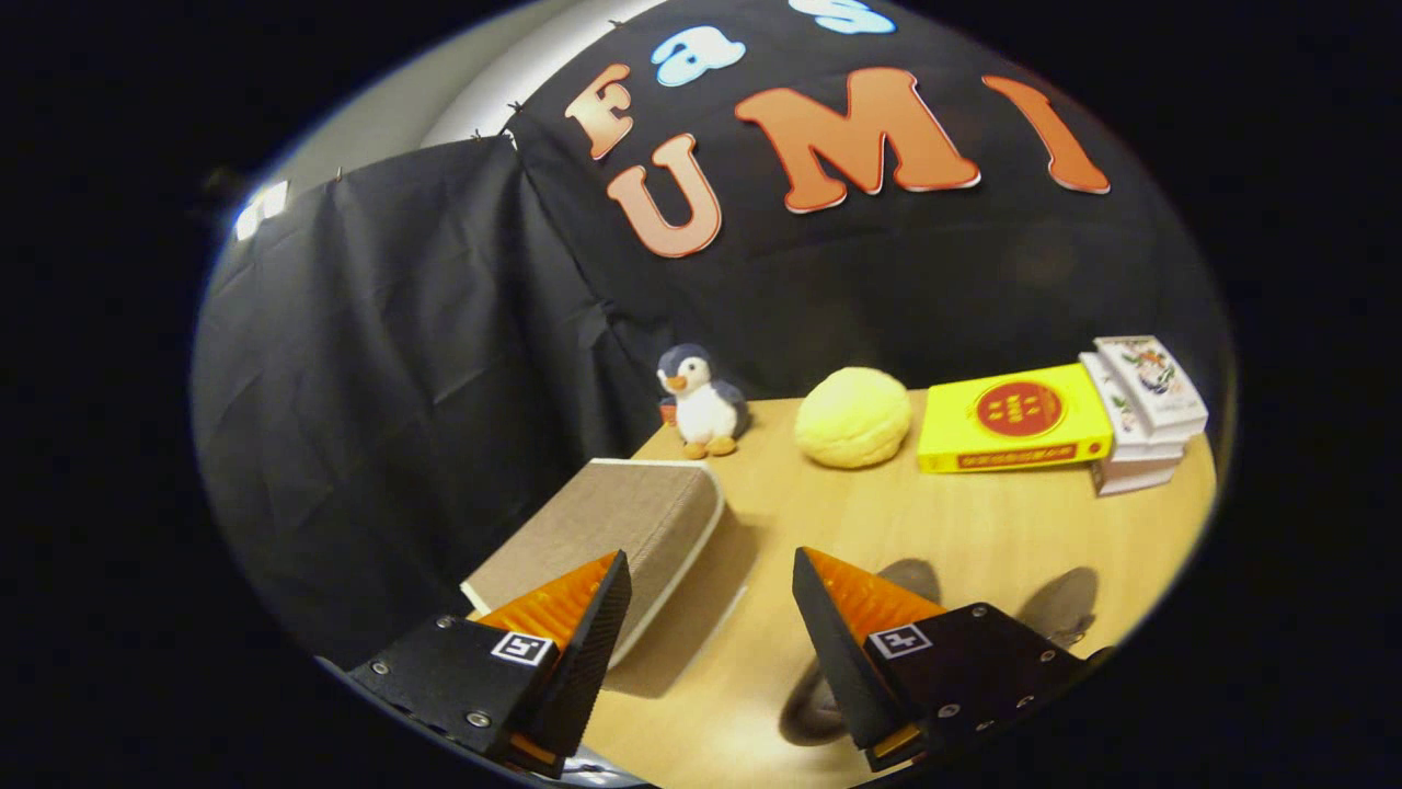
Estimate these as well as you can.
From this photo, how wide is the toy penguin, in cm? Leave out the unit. 12.6
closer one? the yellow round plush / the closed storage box closed storage box
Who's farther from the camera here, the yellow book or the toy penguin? toy penguin
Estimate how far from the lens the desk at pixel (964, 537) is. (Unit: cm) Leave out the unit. 30.7
